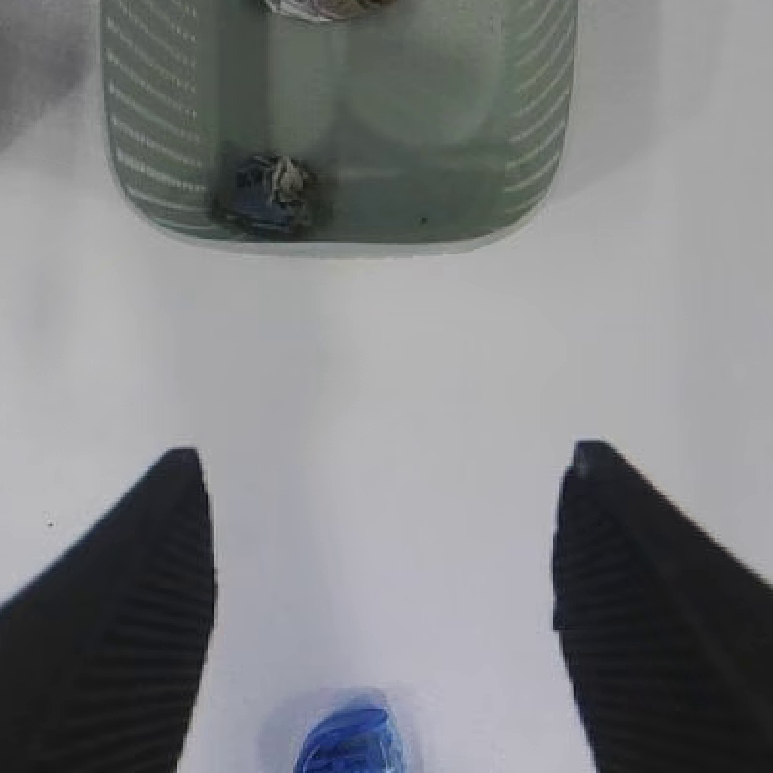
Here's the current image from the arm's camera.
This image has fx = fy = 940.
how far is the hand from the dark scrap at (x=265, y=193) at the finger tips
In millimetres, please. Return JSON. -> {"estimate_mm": 263}
